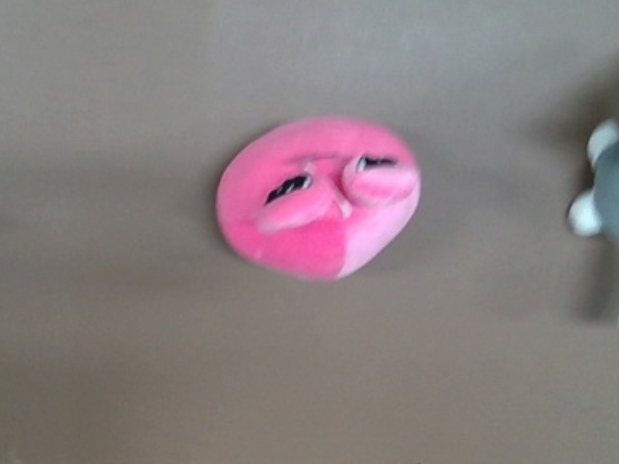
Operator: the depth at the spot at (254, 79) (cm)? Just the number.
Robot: 63.2
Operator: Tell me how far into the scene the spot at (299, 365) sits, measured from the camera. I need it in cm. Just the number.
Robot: 70.3
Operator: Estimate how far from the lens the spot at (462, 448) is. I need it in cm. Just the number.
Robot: 73.8
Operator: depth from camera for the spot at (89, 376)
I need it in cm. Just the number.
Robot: 69.2
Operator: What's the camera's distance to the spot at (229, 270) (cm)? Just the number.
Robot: 67.4
